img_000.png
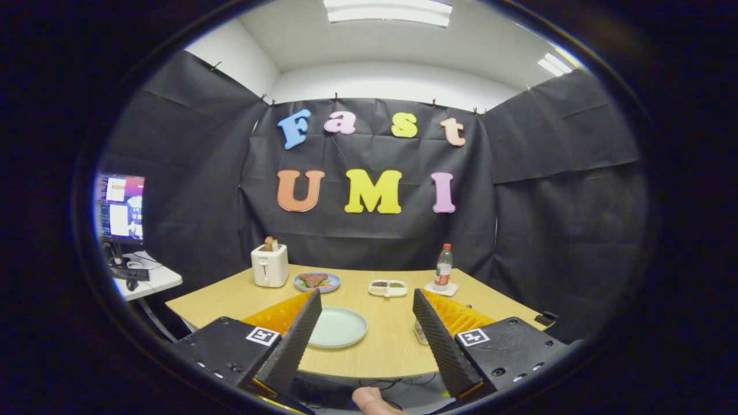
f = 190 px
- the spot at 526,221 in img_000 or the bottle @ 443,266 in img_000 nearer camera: the bottle @ 443,266 in img_000
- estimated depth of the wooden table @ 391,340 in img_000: 14.3 inches
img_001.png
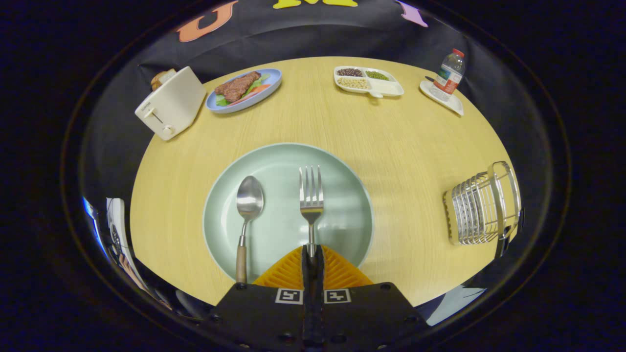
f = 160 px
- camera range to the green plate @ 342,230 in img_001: 6.6 inches
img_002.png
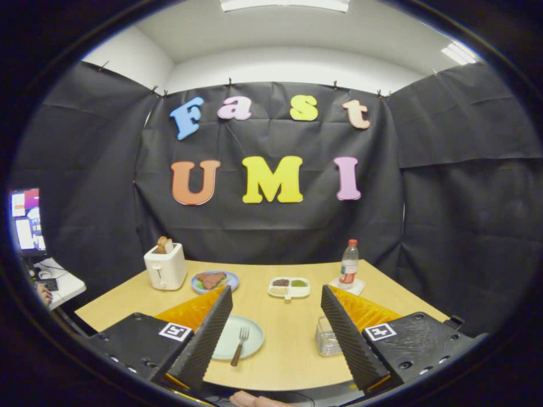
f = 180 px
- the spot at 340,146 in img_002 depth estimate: 40.6 inches
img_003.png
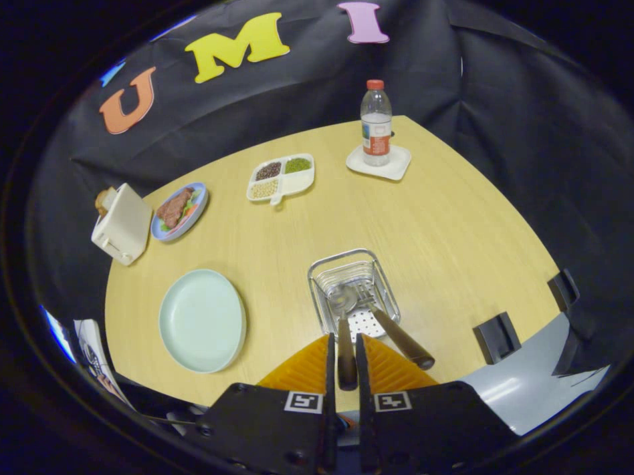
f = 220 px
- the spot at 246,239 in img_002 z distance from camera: 40.8 inches
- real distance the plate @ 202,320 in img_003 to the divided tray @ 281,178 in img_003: 15.0 inches
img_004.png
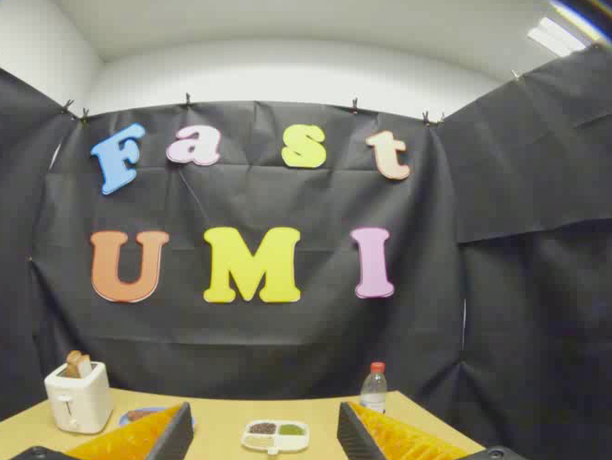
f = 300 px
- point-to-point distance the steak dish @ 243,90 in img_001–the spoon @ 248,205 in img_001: 12.5 inches
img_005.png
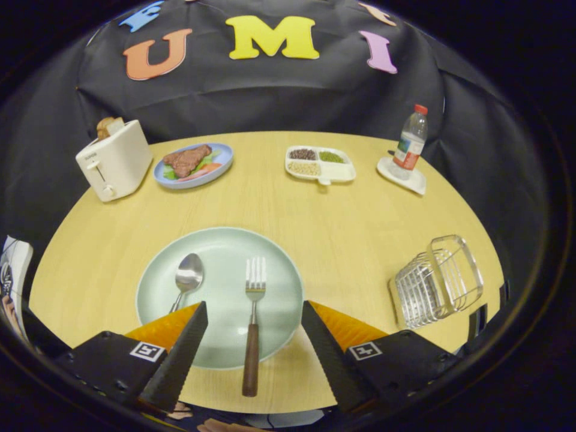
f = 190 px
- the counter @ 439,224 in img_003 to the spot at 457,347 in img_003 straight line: 9.4 inches
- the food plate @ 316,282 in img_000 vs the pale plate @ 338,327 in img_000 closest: the pale plate
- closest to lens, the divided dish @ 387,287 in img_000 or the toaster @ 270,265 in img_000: the toaster
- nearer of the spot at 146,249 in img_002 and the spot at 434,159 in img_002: the spot at 434,159 in img_002
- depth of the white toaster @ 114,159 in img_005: 9.8 inches
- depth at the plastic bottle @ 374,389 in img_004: 22.0 inches
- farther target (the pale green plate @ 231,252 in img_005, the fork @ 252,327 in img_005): the pale green plate
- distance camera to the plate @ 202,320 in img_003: 12.3 inches
